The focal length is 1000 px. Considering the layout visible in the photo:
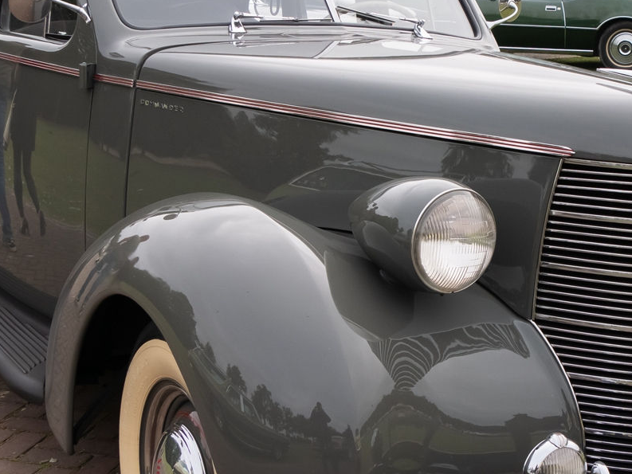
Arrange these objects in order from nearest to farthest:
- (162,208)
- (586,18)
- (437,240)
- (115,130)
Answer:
1. (437,240)
2. (162,208)
3. (115,130)
4. (586,18)

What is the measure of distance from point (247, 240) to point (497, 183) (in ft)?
2.05

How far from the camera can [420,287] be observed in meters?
2.26

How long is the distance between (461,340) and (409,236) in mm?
275

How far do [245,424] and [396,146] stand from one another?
33.7 inches

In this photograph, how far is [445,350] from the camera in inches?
86.5

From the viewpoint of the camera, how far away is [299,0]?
338 cm

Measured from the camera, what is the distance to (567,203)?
7.68 ft

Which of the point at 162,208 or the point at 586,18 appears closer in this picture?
the point at 162,208

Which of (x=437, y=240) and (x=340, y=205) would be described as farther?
(x=340, y=205)

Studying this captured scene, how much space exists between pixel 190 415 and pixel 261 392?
0.42 meters

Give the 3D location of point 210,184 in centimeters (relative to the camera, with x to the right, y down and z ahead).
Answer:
(-30, -15, 295)

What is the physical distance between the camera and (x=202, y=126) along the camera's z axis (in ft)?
9.68

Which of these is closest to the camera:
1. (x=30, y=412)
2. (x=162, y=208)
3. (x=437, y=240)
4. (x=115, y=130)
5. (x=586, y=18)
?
(x=437, y=240)

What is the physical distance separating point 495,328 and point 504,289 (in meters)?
0.14

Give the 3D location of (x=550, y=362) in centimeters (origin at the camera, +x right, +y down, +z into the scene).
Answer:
(55, 30, 230)

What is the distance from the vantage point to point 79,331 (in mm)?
2686

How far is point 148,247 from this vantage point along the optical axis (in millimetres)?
2456

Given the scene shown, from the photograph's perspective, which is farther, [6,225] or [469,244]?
[6,225]

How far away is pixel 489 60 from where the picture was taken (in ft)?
9.87

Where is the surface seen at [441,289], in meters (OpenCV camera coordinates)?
(0.28, 0.12, 2.22)

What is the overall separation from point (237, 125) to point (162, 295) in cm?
71

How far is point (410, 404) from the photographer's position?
208 centimetres
